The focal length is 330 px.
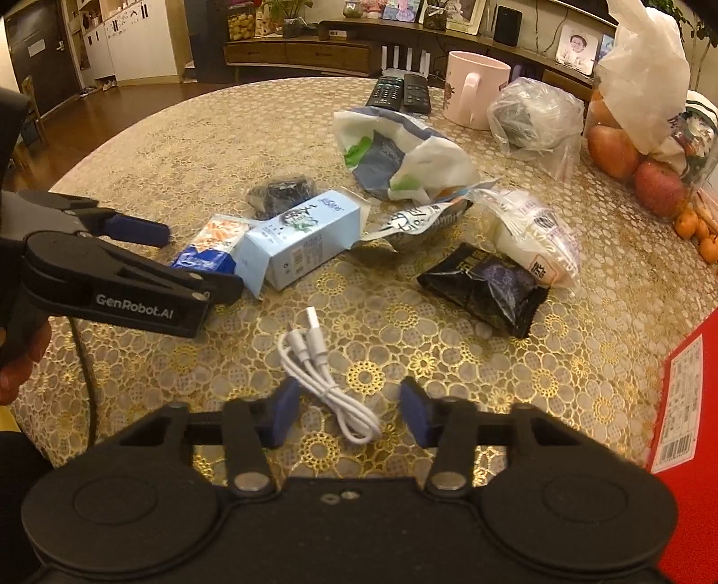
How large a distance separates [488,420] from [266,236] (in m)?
0.157

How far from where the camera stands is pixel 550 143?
30.1 cm

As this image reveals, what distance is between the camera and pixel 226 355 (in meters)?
0.183

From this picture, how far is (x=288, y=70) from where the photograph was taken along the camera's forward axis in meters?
1.722

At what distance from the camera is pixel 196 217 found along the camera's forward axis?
0.842 feet

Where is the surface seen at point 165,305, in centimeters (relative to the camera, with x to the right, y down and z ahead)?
(-8.1, -0.1, 12.9)

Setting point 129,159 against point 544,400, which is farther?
point 129,159

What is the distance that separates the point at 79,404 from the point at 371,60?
1851 millimetres

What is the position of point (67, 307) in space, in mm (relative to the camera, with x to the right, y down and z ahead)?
(-110, 0, 94)

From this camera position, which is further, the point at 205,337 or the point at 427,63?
the point at 427,63

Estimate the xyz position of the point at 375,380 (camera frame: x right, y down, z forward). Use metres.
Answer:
(0.012, 0.039, 0.176)

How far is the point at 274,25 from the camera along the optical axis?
1.571 m

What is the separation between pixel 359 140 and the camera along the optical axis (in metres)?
0.261

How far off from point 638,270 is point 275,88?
0.571 m

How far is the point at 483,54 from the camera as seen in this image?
1217mm

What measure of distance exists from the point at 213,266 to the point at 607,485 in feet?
0.716

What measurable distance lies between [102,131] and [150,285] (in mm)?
2807

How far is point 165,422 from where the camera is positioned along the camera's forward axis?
0.077 meters

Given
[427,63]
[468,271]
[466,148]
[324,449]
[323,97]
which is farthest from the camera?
[427,63]

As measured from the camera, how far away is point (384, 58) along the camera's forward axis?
1.431 meters

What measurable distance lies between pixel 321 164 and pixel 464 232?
15.3cm

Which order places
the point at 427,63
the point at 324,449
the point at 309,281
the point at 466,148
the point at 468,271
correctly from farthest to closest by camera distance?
1. the point at 427,63
2. the point at 466,148
3. the point at 309,281
4. the point at 468,271
5. the point at 324,449

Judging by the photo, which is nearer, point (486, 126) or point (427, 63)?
point (486, 126)
